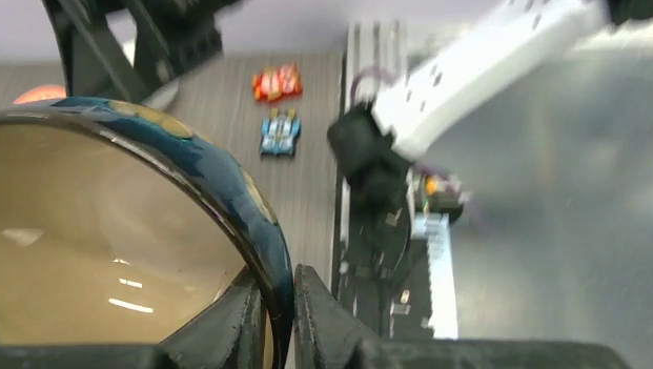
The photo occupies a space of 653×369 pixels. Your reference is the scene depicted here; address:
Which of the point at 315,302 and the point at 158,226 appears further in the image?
the point at 158,226

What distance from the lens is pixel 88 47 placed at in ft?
0.846

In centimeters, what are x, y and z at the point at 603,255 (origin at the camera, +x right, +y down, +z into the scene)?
(30.9, 8.1, 53.3)

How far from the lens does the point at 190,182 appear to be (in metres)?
0.104

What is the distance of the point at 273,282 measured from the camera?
11.0 centimetres

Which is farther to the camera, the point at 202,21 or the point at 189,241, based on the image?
the point at 202,21

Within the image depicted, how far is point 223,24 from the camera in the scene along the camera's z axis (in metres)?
0.718

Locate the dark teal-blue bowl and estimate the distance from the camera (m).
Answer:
(81, 220), 0.165 m

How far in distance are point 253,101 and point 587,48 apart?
1.602 feet

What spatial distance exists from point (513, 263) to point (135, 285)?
1.519ft

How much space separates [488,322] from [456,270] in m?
0.065

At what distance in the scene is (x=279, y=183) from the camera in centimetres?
60.5

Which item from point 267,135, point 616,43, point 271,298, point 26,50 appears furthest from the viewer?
point 26,50

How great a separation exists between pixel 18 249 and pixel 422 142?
0.365 m

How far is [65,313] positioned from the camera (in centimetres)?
16.4

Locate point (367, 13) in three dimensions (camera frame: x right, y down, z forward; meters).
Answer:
(0.060, -0.259, 0.714)

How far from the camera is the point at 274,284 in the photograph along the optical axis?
11.1 centimetres

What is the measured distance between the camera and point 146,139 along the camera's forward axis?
0.349 ft
